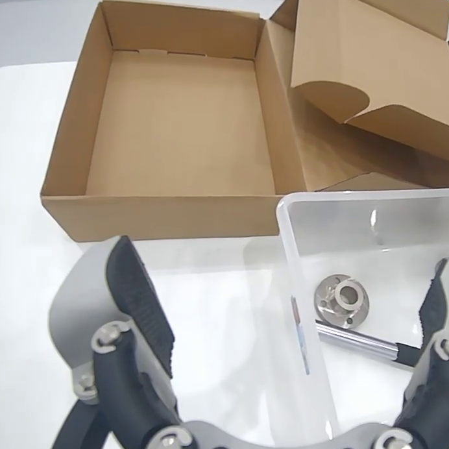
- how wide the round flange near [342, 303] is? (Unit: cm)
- about 5.6 cm
